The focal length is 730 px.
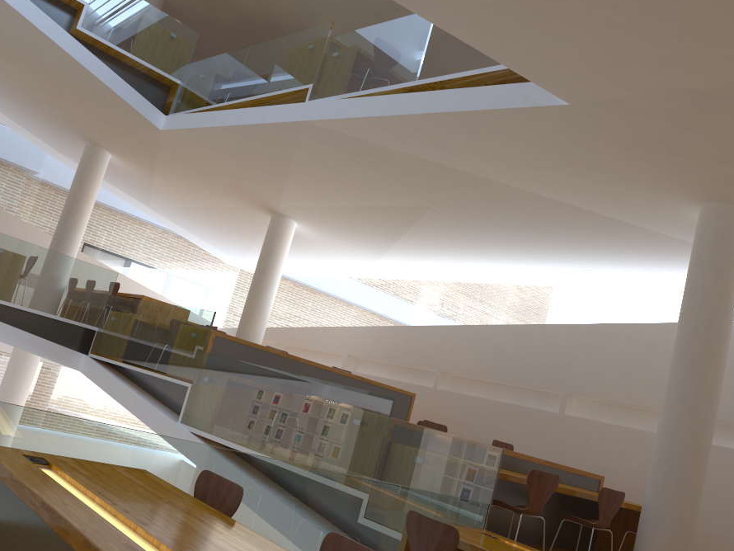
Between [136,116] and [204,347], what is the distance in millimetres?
4007

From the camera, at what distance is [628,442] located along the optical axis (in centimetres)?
816

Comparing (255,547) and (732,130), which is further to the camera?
(732,130)

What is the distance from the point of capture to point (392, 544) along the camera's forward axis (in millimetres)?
4368

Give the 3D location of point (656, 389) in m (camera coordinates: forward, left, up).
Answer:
(8.11, -3.24, -1.28)

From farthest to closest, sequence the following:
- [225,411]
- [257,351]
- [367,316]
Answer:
[367,316] → [257,351] → [225,411]

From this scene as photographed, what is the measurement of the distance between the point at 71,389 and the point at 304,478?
1137 centimetres

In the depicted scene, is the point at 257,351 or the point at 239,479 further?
the point at 257,351

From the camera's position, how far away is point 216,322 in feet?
52.3

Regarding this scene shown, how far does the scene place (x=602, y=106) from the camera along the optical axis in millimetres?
5277

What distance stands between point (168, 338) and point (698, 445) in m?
5.55

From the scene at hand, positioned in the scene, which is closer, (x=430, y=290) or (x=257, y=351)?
(x=257, y=351)

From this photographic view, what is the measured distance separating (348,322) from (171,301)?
4.31 m

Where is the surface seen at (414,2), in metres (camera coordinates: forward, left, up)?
(4.44, -0.29, 1.65)

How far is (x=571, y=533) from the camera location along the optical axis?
724 centimetres

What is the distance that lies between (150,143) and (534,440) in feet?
22.5

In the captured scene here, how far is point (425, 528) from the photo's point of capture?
3830 millimetres

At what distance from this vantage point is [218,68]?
9.63m

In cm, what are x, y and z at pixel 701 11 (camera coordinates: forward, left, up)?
(385, -176, 139)

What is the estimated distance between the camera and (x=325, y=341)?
12.9 meters

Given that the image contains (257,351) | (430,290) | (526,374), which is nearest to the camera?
(257,351)

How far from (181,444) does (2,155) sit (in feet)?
37.6

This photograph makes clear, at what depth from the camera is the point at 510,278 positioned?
10.4 metres
